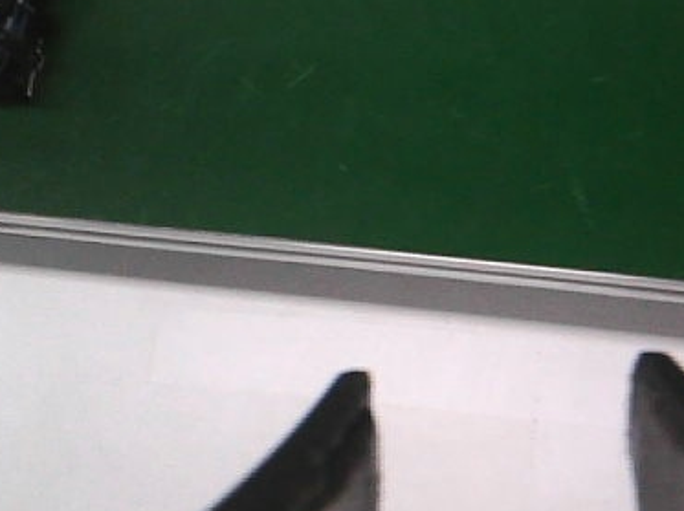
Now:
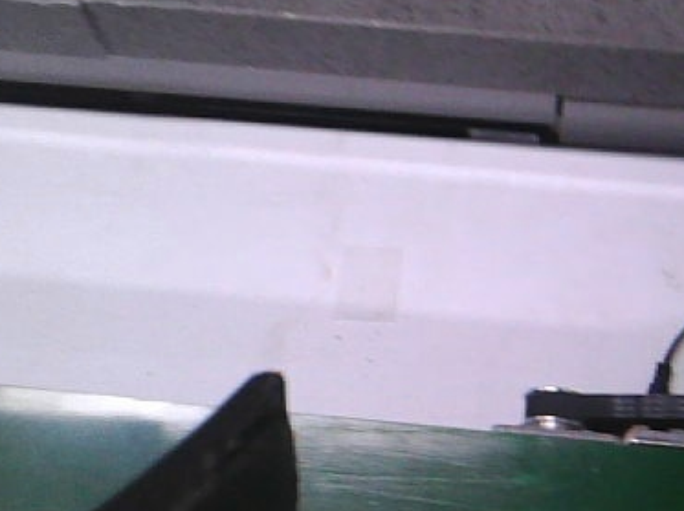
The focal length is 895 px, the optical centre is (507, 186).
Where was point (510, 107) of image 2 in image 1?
out of view
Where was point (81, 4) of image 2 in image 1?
out of view
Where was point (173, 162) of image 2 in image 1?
out of view
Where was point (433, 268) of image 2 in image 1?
out of view
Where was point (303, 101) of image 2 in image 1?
out of view
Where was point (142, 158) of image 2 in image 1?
out of view
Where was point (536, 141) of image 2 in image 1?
out of view
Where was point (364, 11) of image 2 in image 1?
out of view
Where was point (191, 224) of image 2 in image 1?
out of view
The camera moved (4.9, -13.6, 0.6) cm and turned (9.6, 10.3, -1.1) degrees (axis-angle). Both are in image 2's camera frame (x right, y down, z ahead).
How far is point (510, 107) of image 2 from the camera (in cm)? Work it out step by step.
Same point in image 1: out of view, so can't triangulate
Depth ~ 45.4 cm
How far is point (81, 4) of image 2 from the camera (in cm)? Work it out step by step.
Same point in image 1: out of view, so can't triangulate
Depth ~ 40.1 cm
